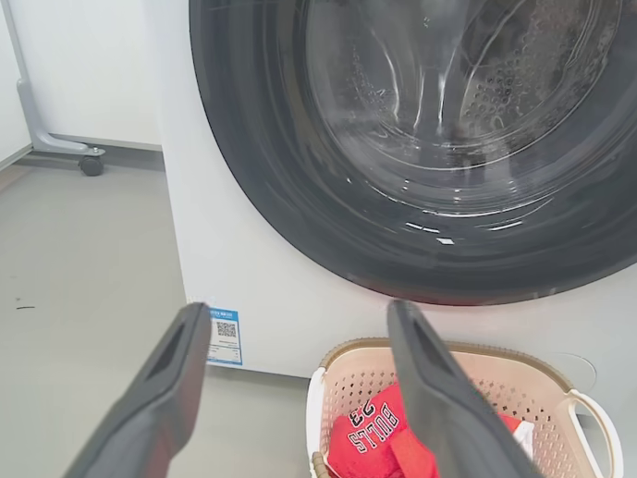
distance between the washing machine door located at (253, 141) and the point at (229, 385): 34 centimeters
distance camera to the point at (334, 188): 45 centimeters
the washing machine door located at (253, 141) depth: 42 centimeters
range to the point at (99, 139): 108 centimeters
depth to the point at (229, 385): 59 centimeters
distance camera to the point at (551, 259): 44 centimeters
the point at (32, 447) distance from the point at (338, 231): 41 centimeters
